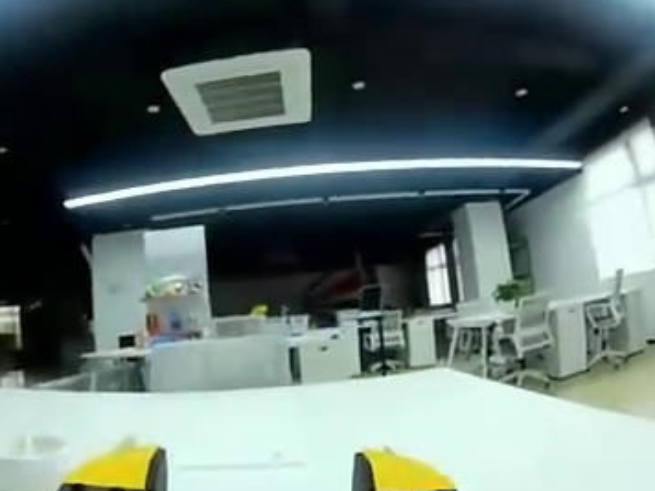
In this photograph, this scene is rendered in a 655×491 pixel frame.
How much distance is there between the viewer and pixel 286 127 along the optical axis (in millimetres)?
3274

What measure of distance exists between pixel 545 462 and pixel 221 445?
0.463m

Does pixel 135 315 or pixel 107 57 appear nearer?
pixel 107 57

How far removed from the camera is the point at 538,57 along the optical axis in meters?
2.496

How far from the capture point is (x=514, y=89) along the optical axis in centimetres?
294.8

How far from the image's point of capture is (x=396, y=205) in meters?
5.657

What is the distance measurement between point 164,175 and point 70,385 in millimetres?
2301

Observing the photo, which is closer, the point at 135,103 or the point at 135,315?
the point at 135,103

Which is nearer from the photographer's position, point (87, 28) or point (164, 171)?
point (87, 28)

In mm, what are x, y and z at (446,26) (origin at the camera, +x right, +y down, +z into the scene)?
(839, -1434, 2199)

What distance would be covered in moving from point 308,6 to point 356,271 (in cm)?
378.3

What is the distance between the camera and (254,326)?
299.6cm

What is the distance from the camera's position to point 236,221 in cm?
516.6

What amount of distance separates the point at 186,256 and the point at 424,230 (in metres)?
3.422

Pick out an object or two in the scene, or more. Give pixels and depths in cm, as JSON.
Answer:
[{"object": "cup", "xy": [22, 471], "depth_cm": 23.2}]

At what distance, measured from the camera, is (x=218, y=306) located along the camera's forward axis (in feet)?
15.751

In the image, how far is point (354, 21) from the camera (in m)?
2.114

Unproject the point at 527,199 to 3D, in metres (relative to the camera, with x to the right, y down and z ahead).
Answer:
(3.325, -0.786, 5.803)
